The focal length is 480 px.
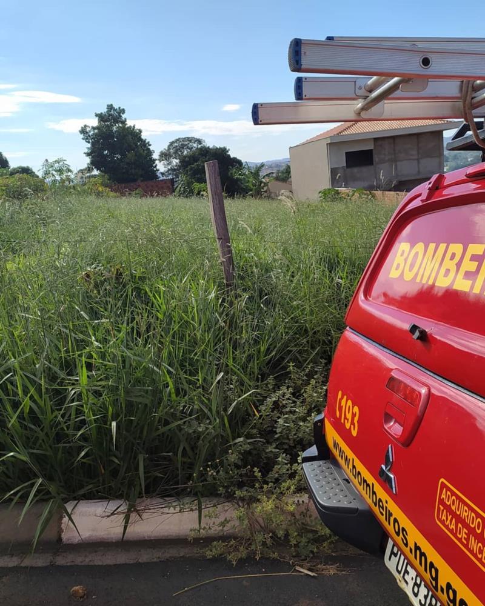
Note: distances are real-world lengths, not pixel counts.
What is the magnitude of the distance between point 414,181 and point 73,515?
30.6 m

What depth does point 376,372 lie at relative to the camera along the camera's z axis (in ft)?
5.56

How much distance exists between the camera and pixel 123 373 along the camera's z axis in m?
2.66

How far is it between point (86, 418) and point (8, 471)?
52 cm

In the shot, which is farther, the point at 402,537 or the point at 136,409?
the point at 136,409

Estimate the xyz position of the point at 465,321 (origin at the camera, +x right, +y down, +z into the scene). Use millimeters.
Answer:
(649, 54, 1390)

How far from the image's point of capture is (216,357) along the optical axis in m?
3.20

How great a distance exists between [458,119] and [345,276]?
6.85ft

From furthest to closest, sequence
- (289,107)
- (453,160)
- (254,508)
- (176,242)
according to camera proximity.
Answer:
(176,242) → (453,160) → (254,508) → (289,107)

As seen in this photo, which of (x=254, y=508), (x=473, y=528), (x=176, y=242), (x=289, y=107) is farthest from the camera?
(x=176, y=242)

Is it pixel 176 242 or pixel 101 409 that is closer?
pixel 101 409

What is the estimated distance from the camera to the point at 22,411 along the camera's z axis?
266cm

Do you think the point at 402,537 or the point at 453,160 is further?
the point at 453,160

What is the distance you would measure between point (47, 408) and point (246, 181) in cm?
3583

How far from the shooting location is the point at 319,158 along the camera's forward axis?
29562 mm

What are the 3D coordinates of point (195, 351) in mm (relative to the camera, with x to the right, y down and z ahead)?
(-306, 314, 3111)

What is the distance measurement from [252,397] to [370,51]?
2195 millimetres

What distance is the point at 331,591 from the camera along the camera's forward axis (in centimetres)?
212

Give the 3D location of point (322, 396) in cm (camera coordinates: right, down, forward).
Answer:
(54, 63, 321)

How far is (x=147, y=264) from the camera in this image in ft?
13.5

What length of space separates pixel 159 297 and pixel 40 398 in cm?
118

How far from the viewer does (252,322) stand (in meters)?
3.54

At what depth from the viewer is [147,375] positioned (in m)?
2.75
